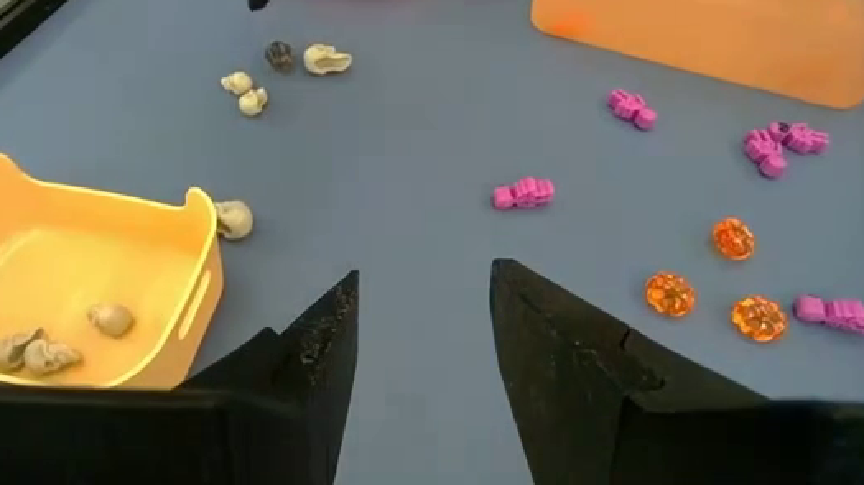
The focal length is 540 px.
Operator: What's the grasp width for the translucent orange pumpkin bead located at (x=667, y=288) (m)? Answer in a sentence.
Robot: The physical width of the translucent orange pumpkin bead located at (x=667, y=288) comes out to 0.025m.
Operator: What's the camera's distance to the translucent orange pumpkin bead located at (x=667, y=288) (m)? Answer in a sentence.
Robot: The translucent orange pumpkin bead located at (x=667, y=288) is at a depth of 0.280m.
